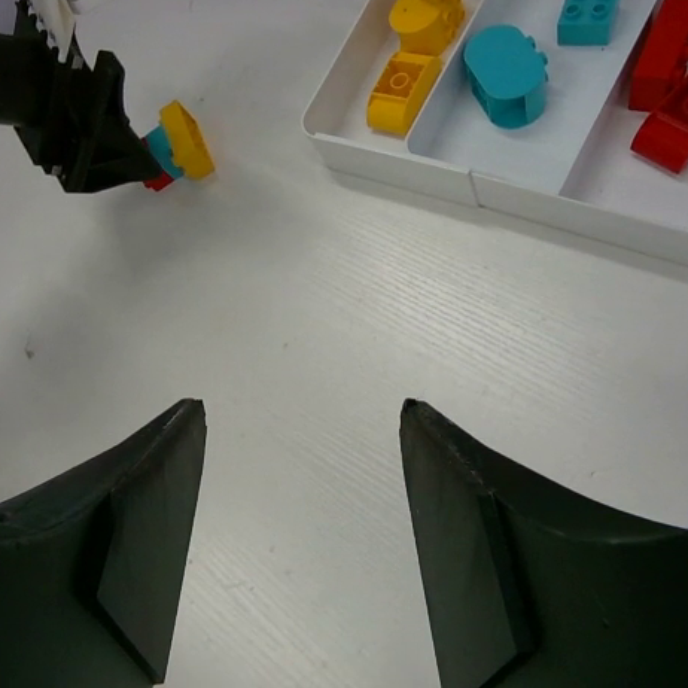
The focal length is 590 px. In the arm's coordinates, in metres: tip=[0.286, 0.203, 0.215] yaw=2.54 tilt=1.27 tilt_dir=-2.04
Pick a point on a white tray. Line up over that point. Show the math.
White tray: at (565, 172)
Going straight down, the gripper lands at: (453, 497)
Error right in the picture ≈ 0.089 m
Error up in the picture ≈ 0.192 m
Picture right, in the arm's axes = (cos(yaw), sin(yaw)) = (cos(2.54), sin(2.54)) = (-0.824, 0.566)
Picture up, in the arm's axes = (-sin(yaw), cos(yaw)) = (-0.566, -0.824)
Move = error right × picture right + error up × picture up = 0.089 × (-0.824, 0.566) + 0.192 × (-0.566, -0.824) = (-0.182, -0.108) m
Goal = tip + move = (0.286, 0.203) + (-0.182, -0.108) = (0.104, 0.095) m
Length of the move = √((-0.182)² + (-0.108)²) = 0.212 m
Already lined up (within 0.02 m)? 0.212 ≥ 0.02, so no
